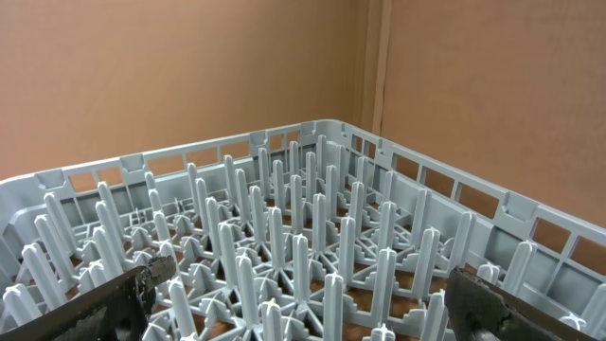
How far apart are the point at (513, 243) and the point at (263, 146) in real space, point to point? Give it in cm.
36.0 centimetres
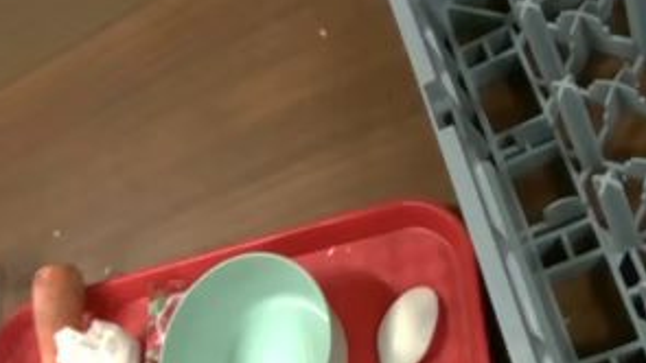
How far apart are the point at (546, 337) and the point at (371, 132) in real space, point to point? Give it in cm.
23.0 centimetres
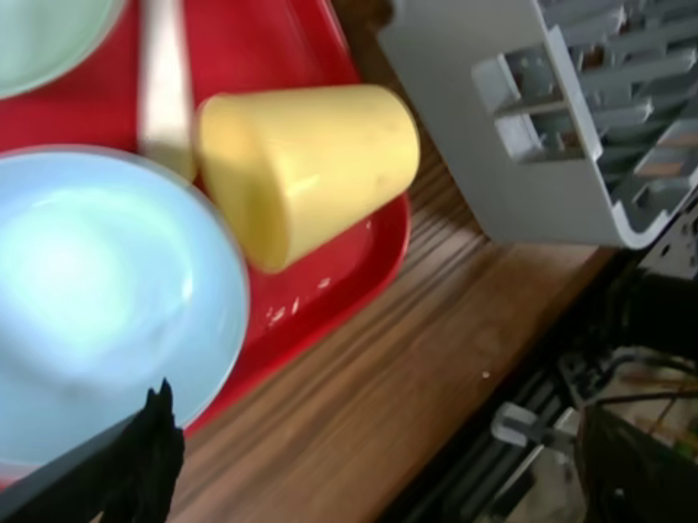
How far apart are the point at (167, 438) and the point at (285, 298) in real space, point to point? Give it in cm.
16.6 centimetres
